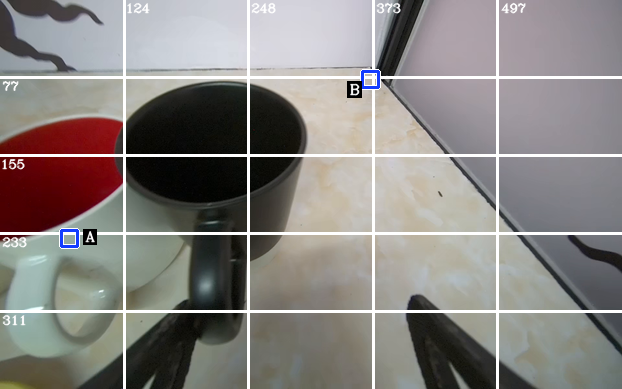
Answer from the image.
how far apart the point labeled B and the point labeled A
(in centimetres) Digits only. 41.8
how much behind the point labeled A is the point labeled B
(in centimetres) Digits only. 29.0
